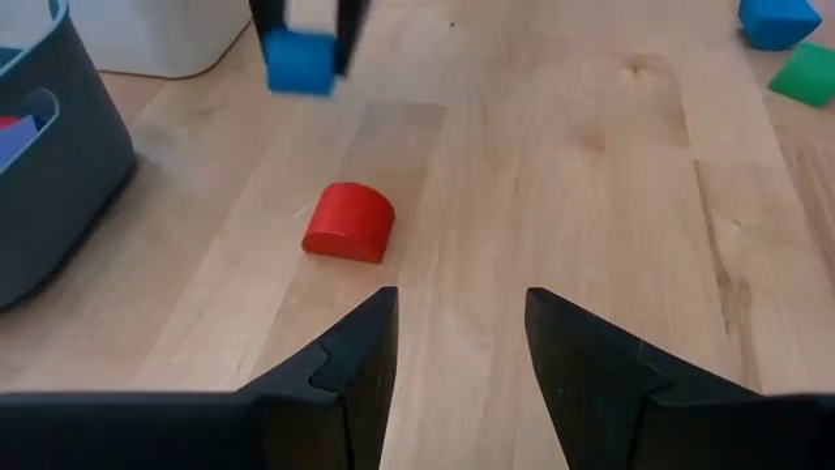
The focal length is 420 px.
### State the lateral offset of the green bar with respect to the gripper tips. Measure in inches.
right 8.5

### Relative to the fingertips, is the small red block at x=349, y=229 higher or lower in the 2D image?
higher

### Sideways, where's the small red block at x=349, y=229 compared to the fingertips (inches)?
left 1.7

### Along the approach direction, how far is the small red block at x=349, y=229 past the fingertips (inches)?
3.2

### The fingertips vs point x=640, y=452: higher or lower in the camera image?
higher

